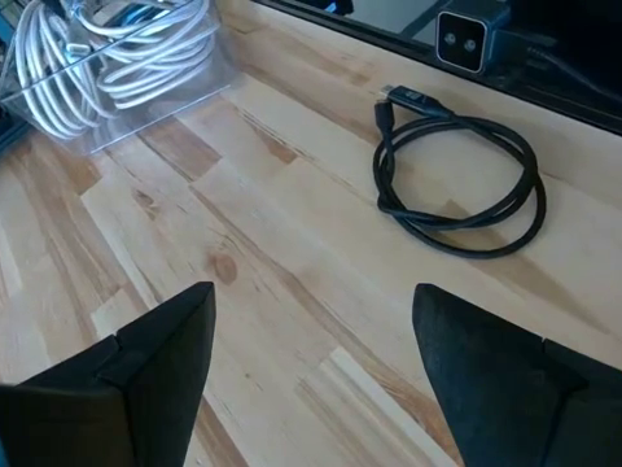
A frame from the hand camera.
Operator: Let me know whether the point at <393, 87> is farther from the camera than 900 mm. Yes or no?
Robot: no
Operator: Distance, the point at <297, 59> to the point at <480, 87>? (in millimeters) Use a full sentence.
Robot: The Euclidean distance from the point at <297, 59> to the point at <480, 87> measures 190 mm.
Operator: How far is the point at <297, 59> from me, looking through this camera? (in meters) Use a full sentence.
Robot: From the viewpoint of this photo, the point at <297, 59> is 0.444 m away.
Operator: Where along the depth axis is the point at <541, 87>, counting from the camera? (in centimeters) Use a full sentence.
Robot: The point at <541, 87> sits 32.4 cm from the camera.
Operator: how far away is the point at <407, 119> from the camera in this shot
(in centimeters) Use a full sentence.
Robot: The point at <407, 119> has a depth from the camera of 35.0 cm.
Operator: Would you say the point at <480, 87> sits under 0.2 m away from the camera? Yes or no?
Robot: no
